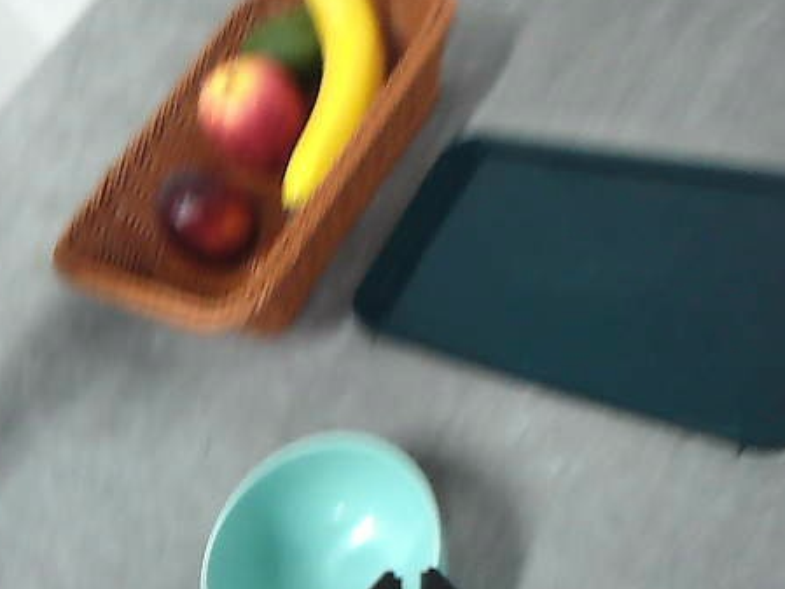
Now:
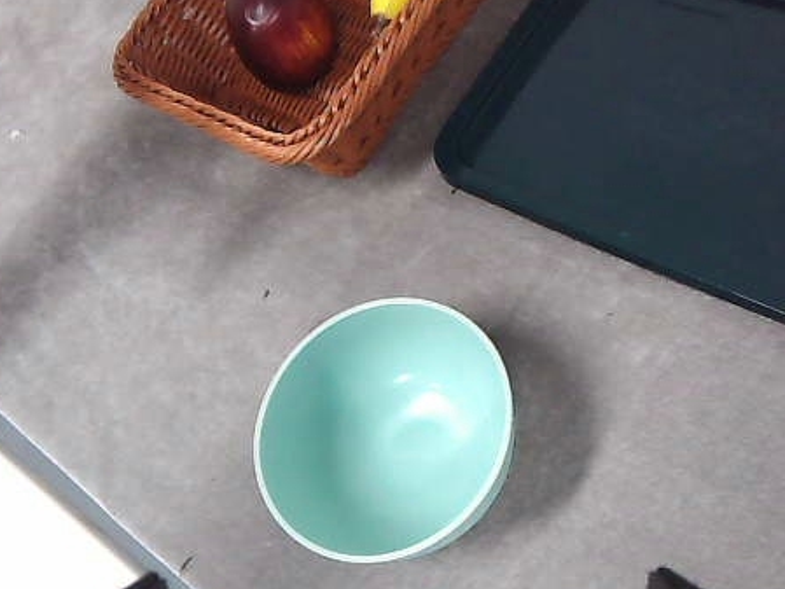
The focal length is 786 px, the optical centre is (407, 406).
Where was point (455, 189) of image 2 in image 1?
[375, 337]
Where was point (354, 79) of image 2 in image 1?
[274, 253]
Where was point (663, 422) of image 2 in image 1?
[582, 526]
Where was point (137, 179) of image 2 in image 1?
[80, 353]
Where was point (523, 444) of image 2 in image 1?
[457, 560]
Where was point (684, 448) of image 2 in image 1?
[604, 548]
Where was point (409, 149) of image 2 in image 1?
[331, 305]
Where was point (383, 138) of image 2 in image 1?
[308, 298]
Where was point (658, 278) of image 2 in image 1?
[561, 398]
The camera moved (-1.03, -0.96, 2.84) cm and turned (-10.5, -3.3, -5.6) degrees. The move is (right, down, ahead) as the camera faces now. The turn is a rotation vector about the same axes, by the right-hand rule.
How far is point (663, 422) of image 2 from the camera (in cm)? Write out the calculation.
Same point in image 1: (582, 526)
Lens distortion: small
Corrected for the turn = (582, 526) rotated by (10.5, 3.3, 5.6) degrees = (622, 401)
Parallax in x = 622 − 663 = -41 px
Pixels from centre = 622 − 407 = 215 px
Depth = (focal length × move right − pixels from centre × move ahead) / parallax = (786 × (-1.03) − 215 × 2.84) / (-41) = (-809.58 − 610.6) / (-41) = -1420.18 / (-41) = 34.6 cm
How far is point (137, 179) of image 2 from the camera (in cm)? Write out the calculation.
Same point in image 1: (80, 353)
Lens distortion: small
Corrected for the turn = (80, 353) rotated by (10.5, 3.3, 5.6) degrees = (136, 178)
Parallax in x = 136 − 137 = -1 px, too small to triangulate
Depth ≈ 53.4 cm
